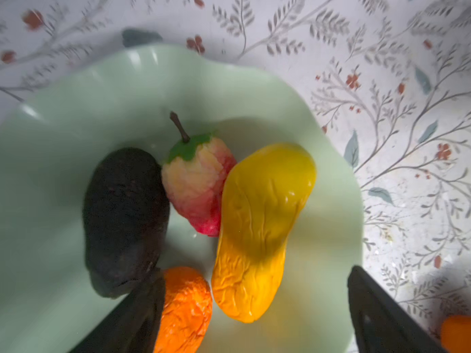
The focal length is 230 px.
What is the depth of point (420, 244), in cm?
20.7
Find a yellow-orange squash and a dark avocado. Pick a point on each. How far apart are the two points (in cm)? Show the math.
Yellow-orange squash: at (270, 182), depth: about 11.4 cm
Dark avocado: at (125, 202), depth: about 13.6 cm
Offset across the image: about 8.6 cm
Depth offset = 13.6 - 11.4 = 2.2 cm
Distance = sqrt(offset across the image^2 + depth offset^2) = sqrt(8.6^2 + 2.2^2) = 8.9 cm
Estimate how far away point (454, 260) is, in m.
0.210
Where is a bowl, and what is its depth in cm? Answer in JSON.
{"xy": [21, 301], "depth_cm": 12.9}
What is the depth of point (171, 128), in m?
0.157
